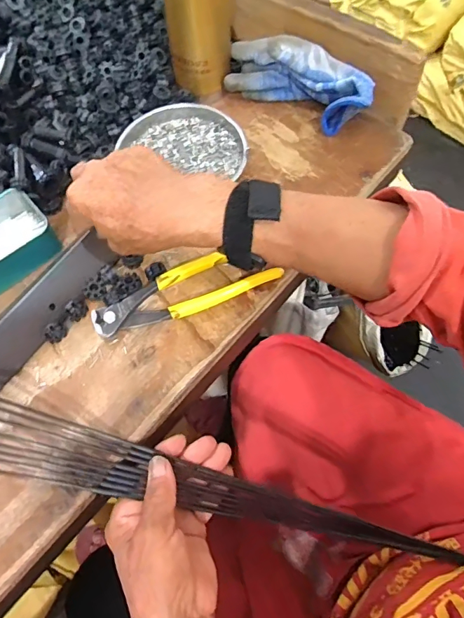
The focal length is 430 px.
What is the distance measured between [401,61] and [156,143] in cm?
25.3

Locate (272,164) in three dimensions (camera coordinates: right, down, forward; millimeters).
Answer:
(42, -151, 450)

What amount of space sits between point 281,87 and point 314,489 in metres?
0.453

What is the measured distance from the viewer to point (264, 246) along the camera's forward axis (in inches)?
11.41

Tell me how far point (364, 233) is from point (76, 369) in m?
0.249

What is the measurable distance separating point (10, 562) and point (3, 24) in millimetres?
509

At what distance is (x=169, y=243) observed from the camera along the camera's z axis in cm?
29.9

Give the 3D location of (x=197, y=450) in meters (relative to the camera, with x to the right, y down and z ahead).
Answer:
(-0.027, 0.111, 0.338)

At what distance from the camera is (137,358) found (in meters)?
0.360

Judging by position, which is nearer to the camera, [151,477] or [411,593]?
[151,477]

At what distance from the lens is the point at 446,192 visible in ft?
5.386

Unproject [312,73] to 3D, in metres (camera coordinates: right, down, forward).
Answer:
(0.081, -0.238, 0.435)

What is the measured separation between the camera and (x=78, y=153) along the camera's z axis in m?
0.434

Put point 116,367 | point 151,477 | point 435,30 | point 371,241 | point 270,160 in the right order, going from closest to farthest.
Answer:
point 371,241, point 151,477, point 116,367, point 270,160, point 435,30

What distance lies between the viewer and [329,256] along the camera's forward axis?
0.925 feet

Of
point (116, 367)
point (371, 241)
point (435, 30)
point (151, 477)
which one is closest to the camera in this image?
point (371, 241)

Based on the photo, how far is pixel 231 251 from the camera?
29.4cm

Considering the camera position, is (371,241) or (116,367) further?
(116,367)

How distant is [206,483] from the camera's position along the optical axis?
342 millimetres

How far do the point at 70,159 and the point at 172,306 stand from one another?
0.194m

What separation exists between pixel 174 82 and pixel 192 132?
69 millimetres

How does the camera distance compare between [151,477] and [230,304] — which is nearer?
[151,477]

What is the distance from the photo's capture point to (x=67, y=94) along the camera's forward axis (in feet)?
1.471
